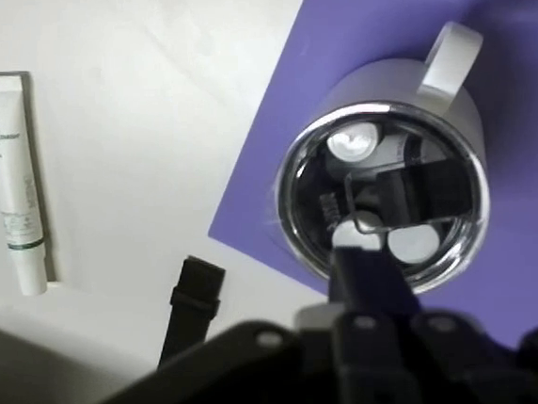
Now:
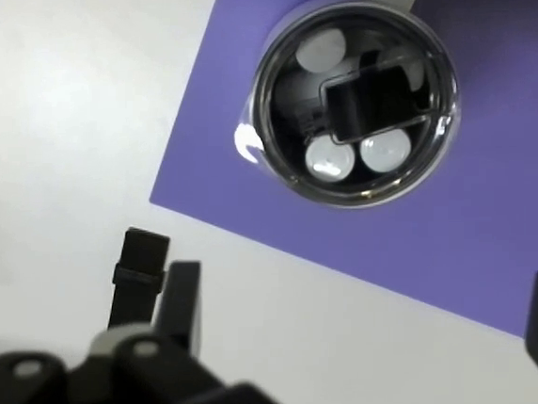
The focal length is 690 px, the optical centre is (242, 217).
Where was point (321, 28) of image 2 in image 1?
[353, 122]
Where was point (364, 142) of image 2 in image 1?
[392, 233]
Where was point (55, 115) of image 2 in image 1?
[128, 147]
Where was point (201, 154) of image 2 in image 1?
[255, 201]
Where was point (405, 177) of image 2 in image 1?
[429, 273]
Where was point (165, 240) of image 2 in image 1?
[220, 272]
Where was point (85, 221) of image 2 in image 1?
[149, 245]
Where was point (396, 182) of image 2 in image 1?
[420, 275]
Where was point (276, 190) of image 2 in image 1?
hidden
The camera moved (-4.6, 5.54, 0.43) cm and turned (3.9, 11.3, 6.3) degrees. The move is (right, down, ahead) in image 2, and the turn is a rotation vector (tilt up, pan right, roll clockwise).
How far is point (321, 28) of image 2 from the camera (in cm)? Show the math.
In image 1: (353, 122)
Lens distortion: small
With the camera's turn undone = (353, 122) rotated by (-3.9, -11.3, -6.3) degrees = (208, 166)
Disparity in y = 166 - 28 = 138 px
Pixels from centre = 166 - 217 = -51 px
Depth = (focal length × move down - pixels from centre × move ahead) / disparity = (690 × 5.54 - (-51) × 0.43) / 138 = (3822.6 - (-21.93)) / 138 = 3844.53 / 138 = 27.9 cm
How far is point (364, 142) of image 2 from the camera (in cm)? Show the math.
In image 1: (392, 233)
Lens distortion: small
With the camera's turn undone = (392, 233) rotated by (-3.9, -11.3, -6.3) degrees = (257, 270)
Disparity in y = 270 - 142 = 128 px
Pixels from centre = 270 - 217 = 53 px
Depth = (focal length × move down - pixels from centre × move ahead) / disparity = (690 × 5.54 - 53 × 0.43) / 128 = (3822.6 - 22.79) / 128 = 3799.81 / 128 = 29.7 cm
